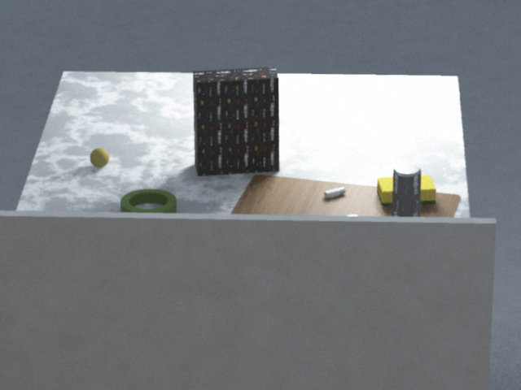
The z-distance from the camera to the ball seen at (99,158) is 4.41 m.
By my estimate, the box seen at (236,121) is 4.35 m from the camera.
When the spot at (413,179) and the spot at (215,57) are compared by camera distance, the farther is the spot at (215,57).
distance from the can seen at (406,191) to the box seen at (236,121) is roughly 0.44 m
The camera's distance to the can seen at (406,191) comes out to 4.09 m.
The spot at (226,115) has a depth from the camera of 4.34 m.
